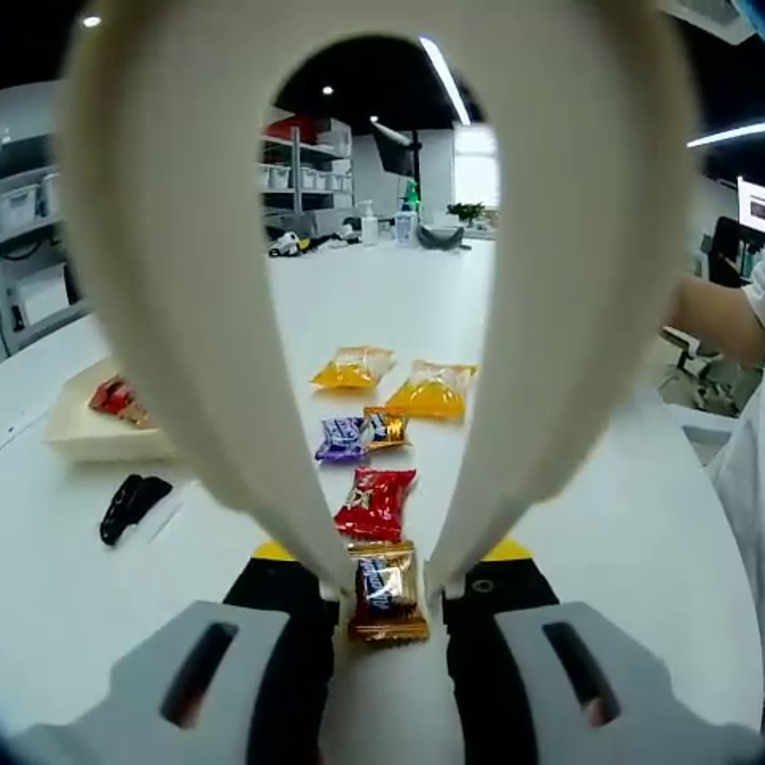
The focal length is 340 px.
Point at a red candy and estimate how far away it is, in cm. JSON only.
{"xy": [370, 513], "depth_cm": 13.3}
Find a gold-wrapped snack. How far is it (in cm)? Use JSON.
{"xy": [388, 617], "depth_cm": 9.6}
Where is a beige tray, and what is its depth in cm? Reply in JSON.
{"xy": [104, 445], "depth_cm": 14.2}
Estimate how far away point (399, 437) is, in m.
0.184
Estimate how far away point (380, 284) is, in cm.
57.9
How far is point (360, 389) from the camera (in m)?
0.245
